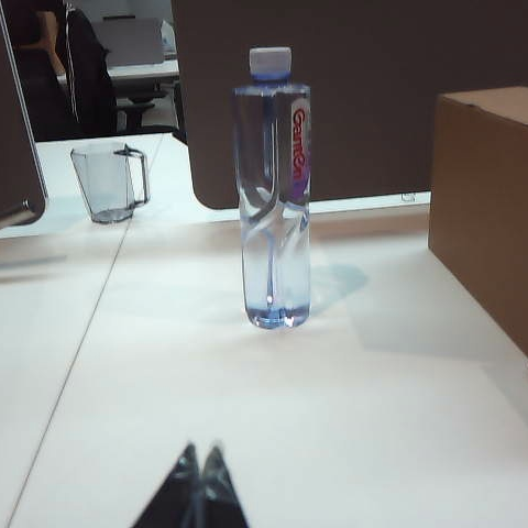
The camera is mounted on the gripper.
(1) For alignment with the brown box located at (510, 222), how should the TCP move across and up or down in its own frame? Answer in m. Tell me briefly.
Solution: Go 0.214 metres right and 0.085 metres down.
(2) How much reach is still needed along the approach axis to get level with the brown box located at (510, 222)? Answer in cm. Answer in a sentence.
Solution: To be level with the brown box located at (510, 222), the gripper must still advance 30.5 centimetres.
